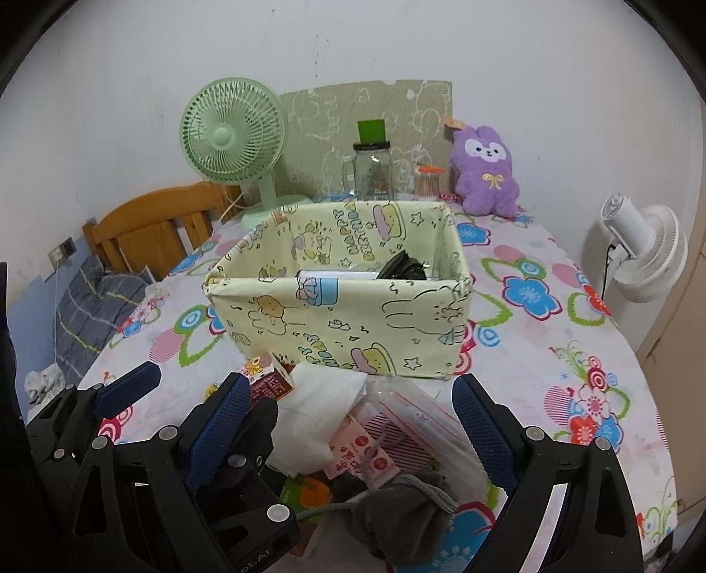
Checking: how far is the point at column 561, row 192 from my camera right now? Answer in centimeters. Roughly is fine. About 51 cm
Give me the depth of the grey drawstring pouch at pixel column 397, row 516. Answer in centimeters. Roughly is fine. About 10 cm
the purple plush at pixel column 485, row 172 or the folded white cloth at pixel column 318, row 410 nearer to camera The folded white cloth
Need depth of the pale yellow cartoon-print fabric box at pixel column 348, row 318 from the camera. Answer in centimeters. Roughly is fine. About 18 cm
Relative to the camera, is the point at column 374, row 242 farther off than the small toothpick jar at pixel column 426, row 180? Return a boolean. False
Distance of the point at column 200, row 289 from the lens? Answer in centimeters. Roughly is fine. About 37 cm
